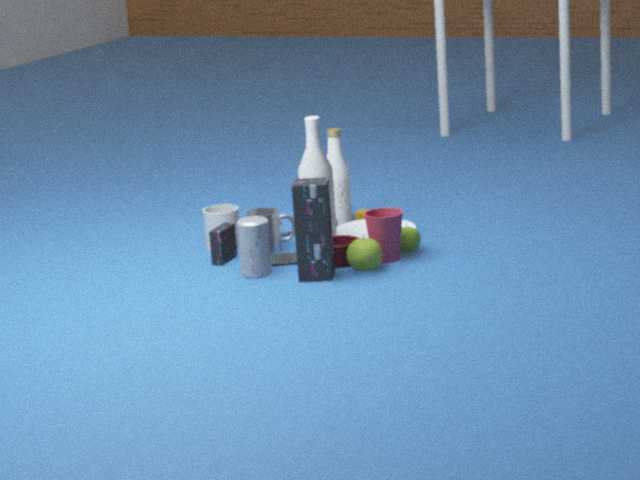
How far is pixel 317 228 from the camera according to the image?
3.063 meters

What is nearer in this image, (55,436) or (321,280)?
(55,436)

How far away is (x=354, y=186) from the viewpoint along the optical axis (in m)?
3.891

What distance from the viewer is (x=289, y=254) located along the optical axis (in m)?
3.281

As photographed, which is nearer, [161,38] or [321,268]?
[321,268]

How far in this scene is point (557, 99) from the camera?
4869 mm

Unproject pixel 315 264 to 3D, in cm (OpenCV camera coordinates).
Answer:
(-0.9, 5.1, 308.5)

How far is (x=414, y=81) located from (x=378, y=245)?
2.349 m

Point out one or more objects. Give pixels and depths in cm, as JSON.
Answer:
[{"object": "box", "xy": [313, 229], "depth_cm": 306.5}, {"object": "cup", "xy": [385, 231], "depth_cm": 316.2}]

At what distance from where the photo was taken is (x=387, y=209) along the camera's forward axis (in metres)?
3.227

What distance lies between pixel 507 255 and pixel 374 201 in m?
0.611

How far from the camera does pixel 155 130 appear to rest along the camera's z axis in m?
4.826

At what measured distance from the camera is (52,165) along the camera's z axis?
440.7 centimetres

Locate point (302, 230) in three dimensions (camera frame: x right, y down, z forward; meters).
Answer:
(-0.036, -0.020, 3.067)

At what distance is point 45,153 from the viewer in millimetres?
4587

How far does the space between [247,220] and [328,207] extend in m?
0.188

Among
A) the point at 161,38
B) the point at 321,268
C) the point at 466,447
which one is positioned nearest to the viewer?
the point at 466,447

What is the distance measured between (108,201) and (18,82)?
2.268 metres
